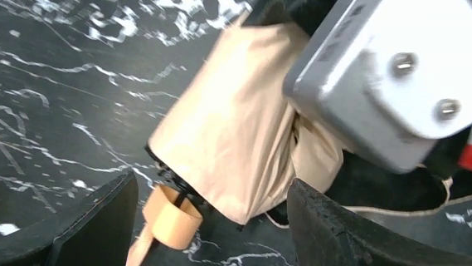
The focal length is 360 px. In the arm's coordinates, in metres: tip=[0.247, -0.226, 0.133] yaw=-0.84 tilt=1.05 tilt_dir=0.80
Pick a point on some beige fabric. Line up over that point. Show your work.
Beige fabric: pixel (222, 140)
Going straight down, the gripper lands at: (222, 190)
Offset right in the image ≈ 0.001 m
Offset up in the image ≈ 0.028 m
Image right, in the arm's axes = (cos(yaw), sin(yaw)) = (cos(-0.84), sin(-0.84)) = (0.667, -0.745)
Image up, in the arm's axes = (-sin(yaw), cos(yaw)) = (0.745, 0.667)
Move = offset right * image right + offset up * image up = 0.001 * (0.667, -0.745) + 0.028 * (0.745, 0.667) = (0.022, 0.018) m
New position = tip + move = (0.247, -0.226) + (0.022, 0.018) = (0.269, -0.208) m
Distance to move = sqrt(0.022^2 + 0.018^2) = 0.028 m
Lined up before moving (within 0.02 m)? 0.028 >= 0.02, so no
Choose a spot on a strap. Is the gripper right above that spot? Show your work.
Strap: pixel (173, 222)
Going straight down, the gripper lands at: (222, 190)
Offset right in the image ≈ -0.032 m
Offset up in the image ≈ -0.019 m
Image right, in the arm's axes = (cos(yaw), sin(yaw)) = (cos(-0.84), sin(-0.84)) = (0.667, -0.745)
Image up, in the arm's axes = (-sin(yaw), cos(yaw)) = (0.745, 0.667)
Move = offset right * image right + offset up * image up = -0.032 * (0.667, -0.745) + (-0.019) * (0.745, 0.667) = (-0.035, 0.011) m
New position = tip + move = (0.247, -0.226) + (-0.035, 0.011) = (0.212, -0.215) m
Distance to move = sqrt((-0.035)^2 + 0.011^2) = 0.037 m
Lined up (within 0.02 m)? 0.037 >= 0.02, so no
